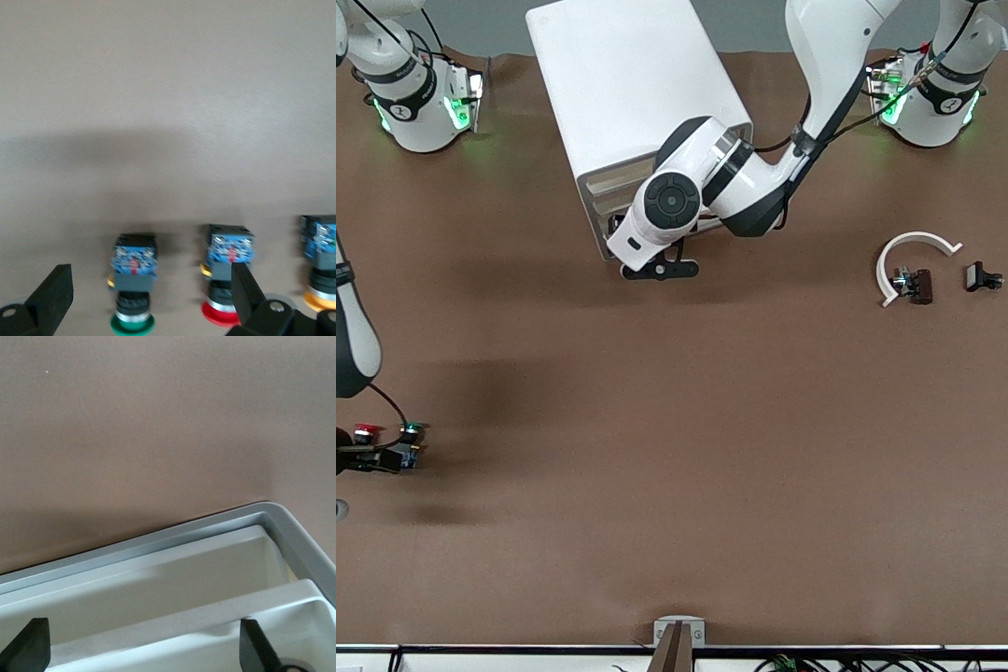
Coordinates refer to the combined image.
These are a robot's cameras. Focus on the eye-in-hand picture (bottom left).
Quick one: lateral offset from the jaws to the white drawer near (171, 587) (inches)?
0.6 right
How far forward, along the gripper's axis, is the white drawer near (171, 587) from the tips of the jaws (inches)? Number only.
2.0
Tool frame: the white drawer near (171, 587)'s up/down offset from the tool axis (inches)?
0.4 up
